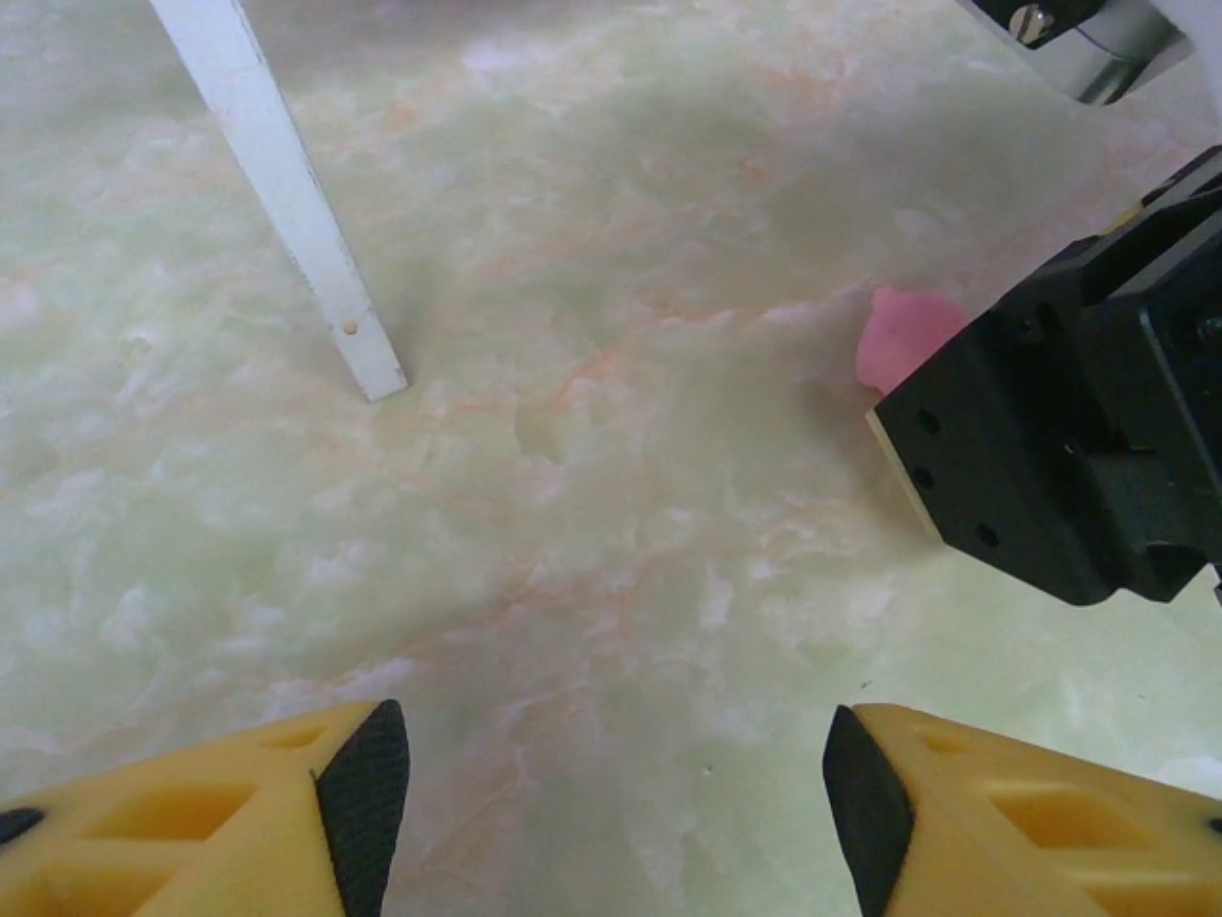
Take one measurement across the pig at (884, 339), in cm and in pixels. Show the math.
Real size ≈ 2.8 cm
Opposite edges: (856, 365), (936, 294)
Size in pixels = √((936 - 856)² + (365 - 294)²) = 107 px
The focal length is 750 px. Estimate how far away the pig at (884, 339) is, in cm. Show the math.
Depth = focal length · real size / size in pixels = 750 · 2.8 / 107 = 19.6 cm
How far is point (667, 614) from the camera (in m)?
0.186
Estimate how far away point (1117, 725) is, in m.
0.177
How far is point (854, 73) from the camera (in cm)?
27.5
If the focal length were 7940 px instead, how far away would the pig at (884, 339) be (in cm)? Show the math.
Depth = focal length · real size / size in pixels = 7940 · 2.8 / 107 = 207.8 cm
